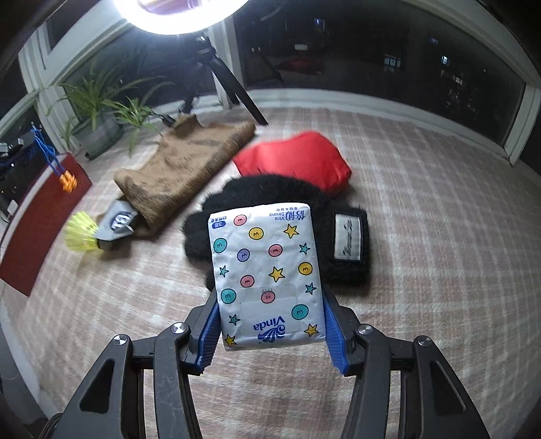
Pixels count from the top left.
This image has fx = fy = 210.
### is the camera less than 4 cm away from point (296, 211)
no

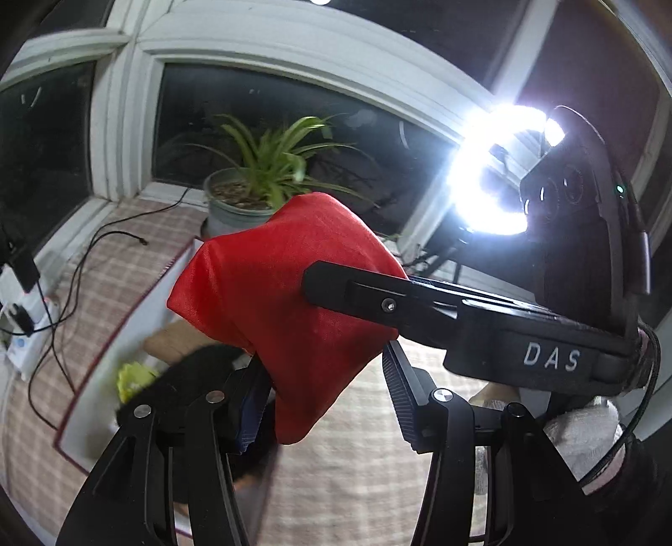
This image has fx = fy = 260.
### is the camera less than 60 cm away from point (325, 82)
yes

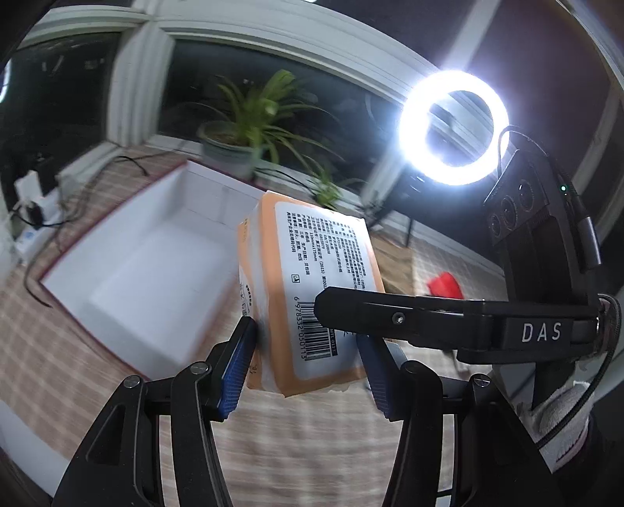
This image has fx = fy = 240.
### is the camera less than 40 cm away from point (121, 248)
yes

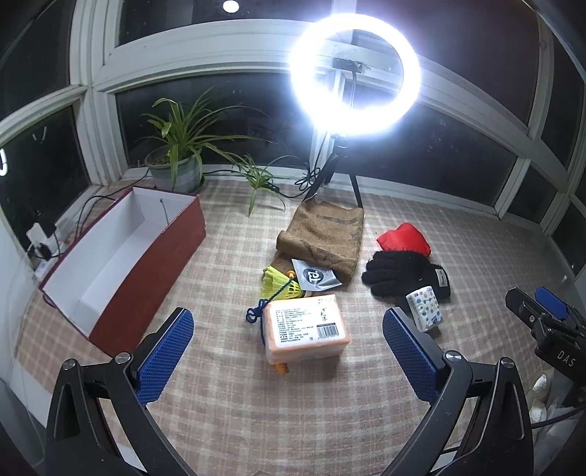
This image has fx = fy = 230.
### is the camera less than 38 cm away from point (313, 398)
yes

